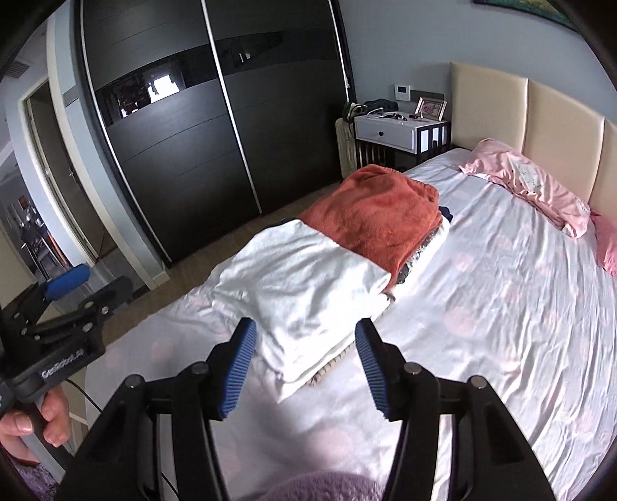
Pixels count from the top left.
[request] Can you tell if the orange towel is more than 0.3 m away from the camera?
[reply] Yep.
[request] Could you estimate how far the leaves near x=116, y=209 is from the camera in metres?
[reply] Can't see any leaves.
[request] Locate the bed and estimate the distance from the camera (metres).
[reply] x=501, y=308, 0.370 m
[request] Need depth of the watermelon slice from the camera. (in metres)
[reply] No watermelon slice in this image.
